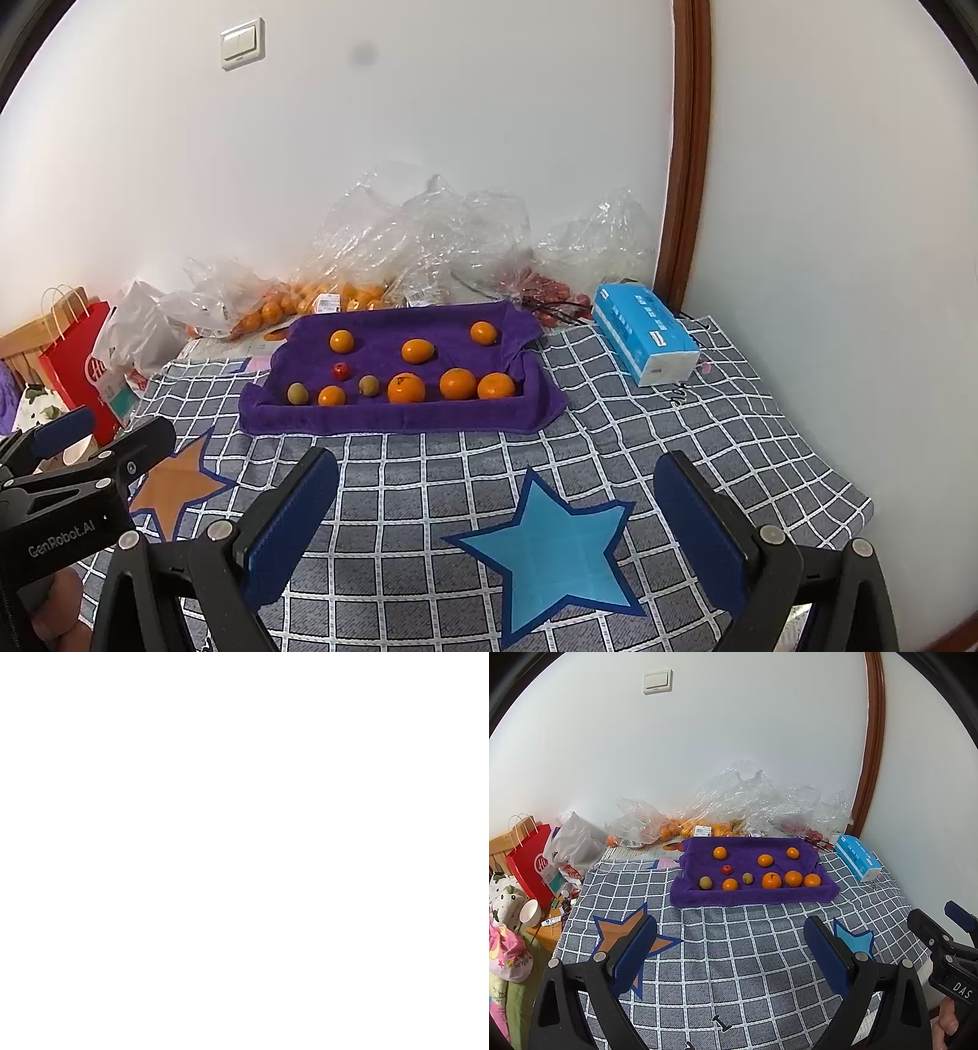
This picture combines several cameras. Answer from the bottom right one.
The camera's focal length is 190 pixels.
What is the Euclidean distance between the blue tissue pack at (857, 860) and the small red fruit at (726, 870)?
It's about 0.373 m.
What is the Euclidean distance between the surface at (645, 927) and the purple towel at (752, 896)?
It's about 0.292 m.
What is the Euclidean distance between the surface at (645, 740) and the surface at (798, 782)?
It's about 0.537 m.
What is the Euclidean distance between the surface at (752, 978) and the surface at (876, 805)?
It's about 0.771 m.
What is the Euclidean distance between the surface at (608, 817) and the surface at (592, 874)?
It's about 0.279 m.
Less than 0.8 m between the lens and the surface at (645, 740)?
Yes.
